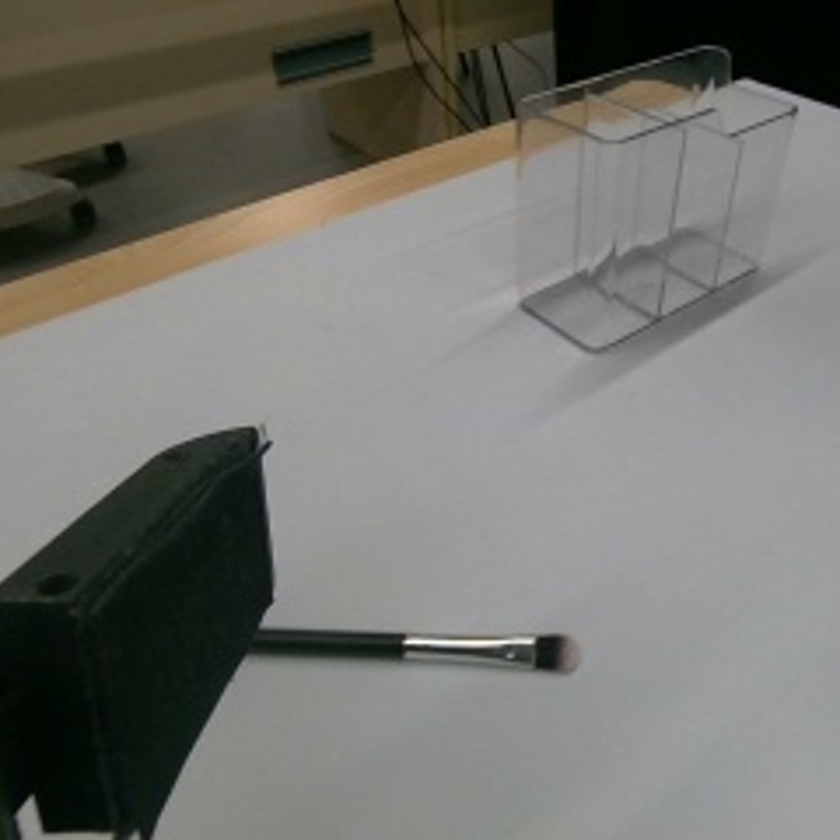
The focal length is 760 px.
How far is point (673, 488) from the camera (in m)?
0.290
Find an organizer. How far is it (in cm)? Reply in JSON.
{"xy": [652, 145], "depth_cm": 29.8}
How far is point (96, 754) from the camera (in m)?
0.061
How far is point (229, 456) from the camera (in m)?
0.079
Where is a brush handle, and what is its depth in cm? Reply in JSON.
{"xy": [278, 638], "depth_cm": 24.0}
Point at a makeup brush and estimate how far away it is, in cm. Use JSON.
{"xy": [516, 652], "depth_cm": 23.6}
